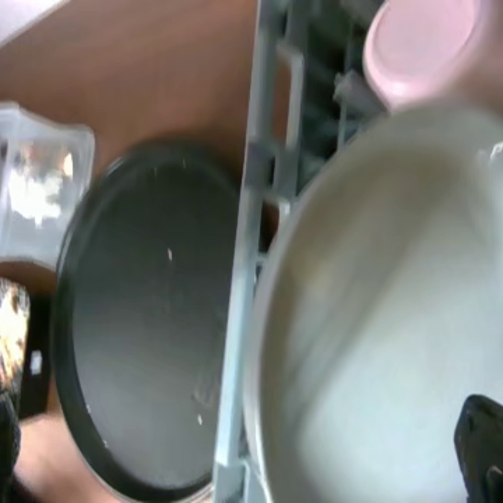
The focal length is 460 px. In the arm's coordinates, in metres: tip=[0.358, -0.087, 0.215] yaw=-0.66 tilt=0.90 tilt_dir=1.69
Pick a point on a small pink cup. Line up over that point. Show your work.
Small pink cup: at (460, 49)
Going straight down, the gripper lands at: (457, 365)
Error right in the picture ≈ 0.024 m
Error up in the picture ≈ 0.129 m
Picture right, in the arm's axes = (cos(yaw), sin(yaw)) = (cos(-0.66), sin(-0.66)) = (0.790, -0.613)
Picture up, in the arm's axes = (-sin(yaw), cos(yaw)) = (0.613, 0.790)
Move = error right × picture right + error up × picture up = 0.024 × (0.790, -0.613) + 0.129 × (0.613, 0.790) = (0.098, 0.087) m
Goal = tip + move = (0.358, -0.087) + (0.098, 0.087) = (0.456, 0.000) m
Distance to move = √(0.098² + 0.087²) = 0.131 m
Lined up before moving (within 0.02 m)? 0.131 ≥ 0.02, so no
